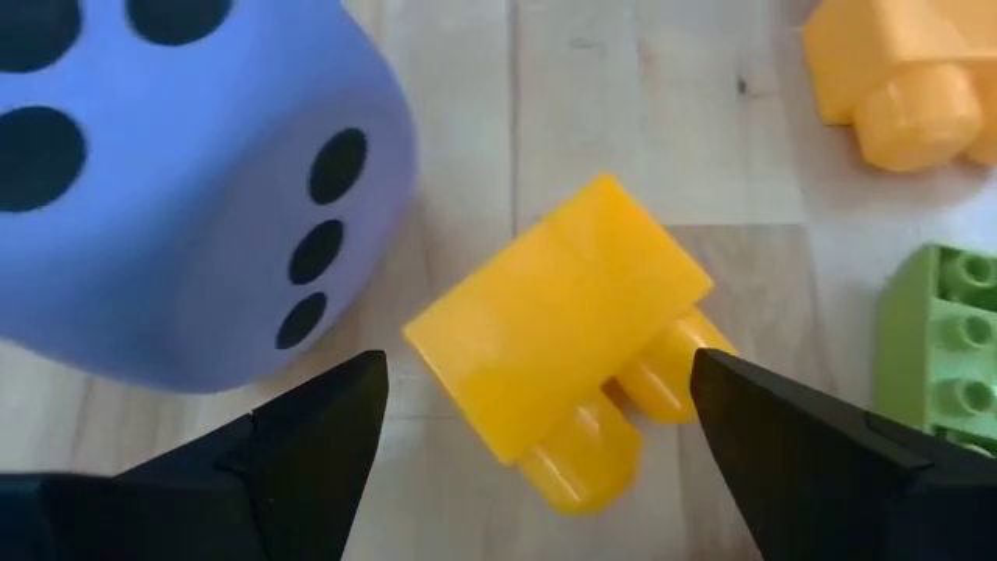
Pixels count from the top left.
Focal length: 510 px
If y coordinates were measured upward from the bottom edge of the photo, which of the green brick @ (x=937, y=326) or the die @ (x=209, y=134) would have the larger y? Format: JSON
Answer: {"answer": "the die"}
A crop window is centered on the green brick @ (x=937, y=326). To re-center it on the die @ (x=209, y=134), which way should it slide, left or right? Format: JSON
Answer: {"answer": "left"}
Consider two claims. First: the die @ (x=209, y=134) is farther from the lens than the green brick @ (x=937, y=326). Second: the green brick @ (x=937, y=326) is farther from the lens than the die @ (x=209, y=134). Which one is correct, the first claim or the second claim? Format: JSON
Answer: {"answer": "the second claim"}
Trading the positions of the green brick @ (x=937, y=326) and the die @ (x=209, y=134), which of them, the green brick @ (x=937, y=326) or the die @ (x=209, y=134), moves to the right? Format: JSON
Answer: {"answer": "the die"}
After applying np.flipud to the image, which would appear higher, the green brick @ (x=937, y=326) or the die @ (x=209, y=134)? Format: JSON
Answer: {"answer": "the green brick"}
